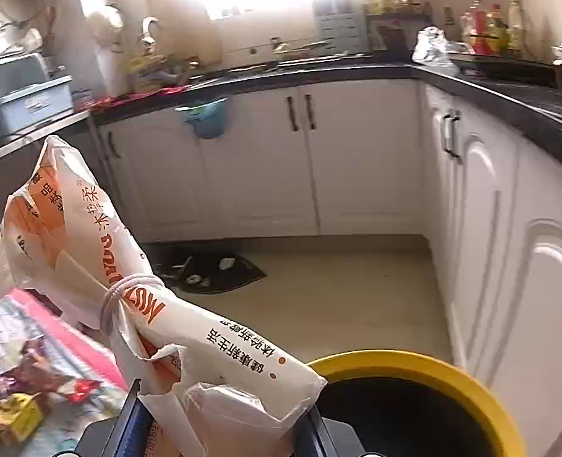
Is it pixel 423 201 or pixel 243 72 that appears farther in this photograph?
pixel 243 72

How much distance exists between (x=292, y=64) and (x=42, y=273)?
1.419 meters

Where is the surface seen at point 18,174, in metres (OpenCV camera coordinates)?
(-1.146, -0.294, 1.396)

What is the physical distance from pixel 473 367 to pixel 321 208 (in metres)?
0.901

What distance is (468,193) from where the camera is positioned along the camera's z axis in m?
0.761

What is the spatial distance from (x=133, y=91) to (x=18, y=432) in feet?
6.240

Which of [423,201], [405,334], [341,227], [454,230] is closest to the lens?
[454,230]

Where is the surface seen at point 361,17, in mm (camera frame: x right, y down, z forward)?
(403, -982, 1538)

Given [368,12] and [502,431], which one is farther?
[368,12]

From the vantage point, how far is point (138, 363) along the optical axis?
0.345 ft

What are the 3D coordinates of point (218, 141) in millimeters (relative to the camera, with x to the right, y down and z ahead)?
(-225, -330, 1395)

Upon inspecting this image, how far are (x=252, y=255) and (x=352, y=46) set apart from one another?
1.064 m

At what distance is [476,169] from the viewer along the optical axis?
2.242 ft

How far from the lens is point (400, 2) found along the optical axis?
141.2cm

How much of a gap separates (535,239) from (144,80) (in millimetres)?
1827

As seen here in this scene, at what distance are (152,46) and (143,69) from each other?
27.5 cm

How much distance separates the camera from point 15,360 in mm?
334

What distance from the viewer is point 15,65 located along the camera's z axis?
121.1 cm

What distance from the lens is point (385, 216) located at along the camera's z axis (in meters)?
1.410

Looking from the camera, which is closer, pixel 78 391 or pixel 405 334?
pixel 78 391

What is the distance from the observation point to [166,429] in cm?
8.9

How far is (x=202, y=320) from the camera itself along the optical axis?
0.108 meters

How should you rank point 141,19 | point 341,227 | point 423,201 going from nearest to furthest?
1. point 423,201
2. point 341,227
3. point 141,19
